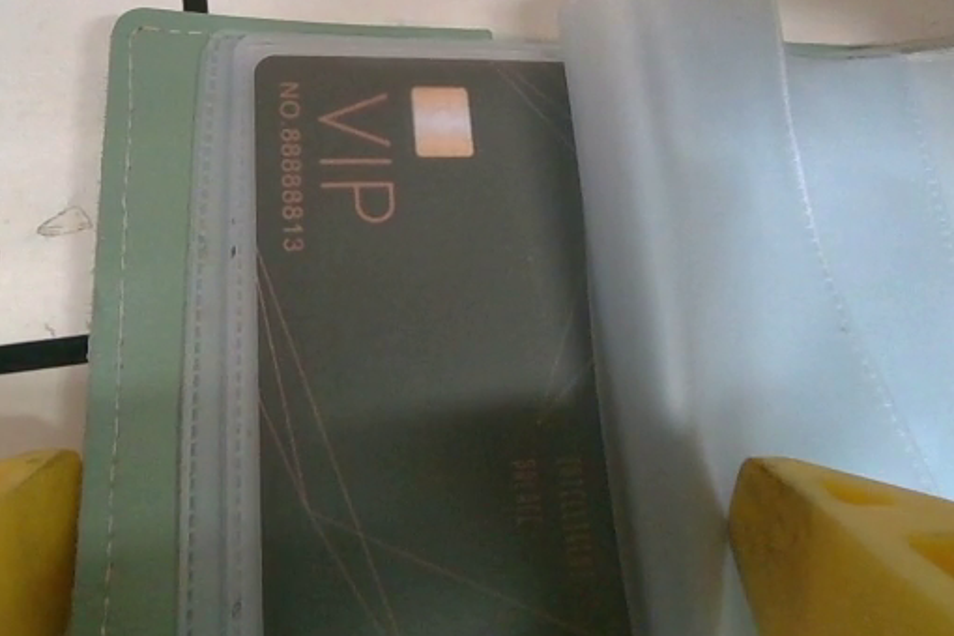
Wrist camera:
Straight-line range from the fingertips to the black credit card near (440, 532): 0.6 centimetres.
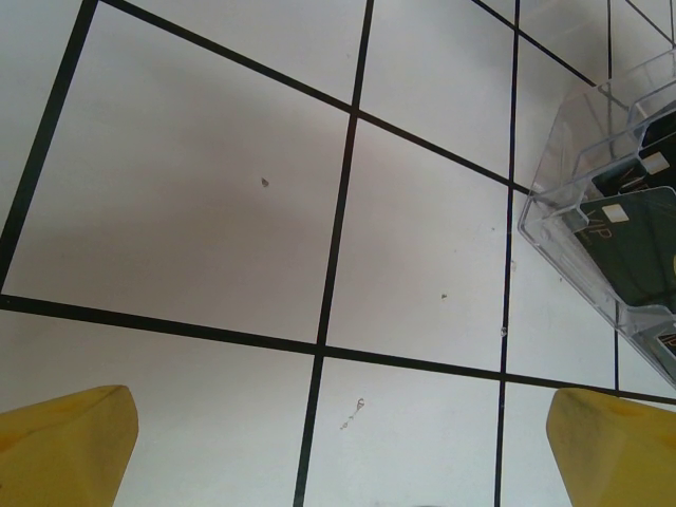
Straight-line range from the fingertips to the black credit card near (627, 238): 18.2 centimetres.
